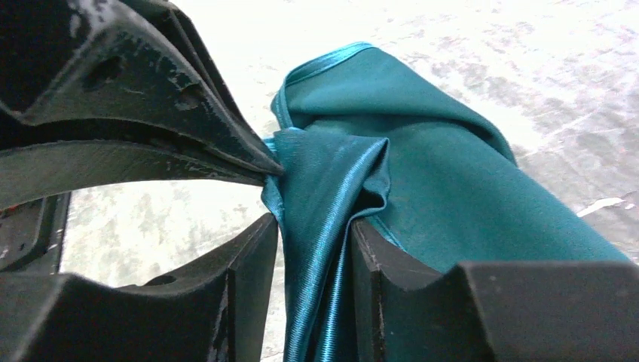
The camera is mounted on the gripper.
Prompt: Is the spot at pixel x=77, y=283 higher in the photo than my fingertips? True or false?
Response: False

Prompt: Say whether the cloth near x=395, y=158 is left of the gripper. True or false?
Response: False

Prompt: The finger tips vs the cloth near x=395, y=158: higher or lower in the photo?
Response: Lower

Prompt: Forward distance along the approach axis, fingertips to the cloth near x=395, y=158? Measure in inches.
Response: 1.1in

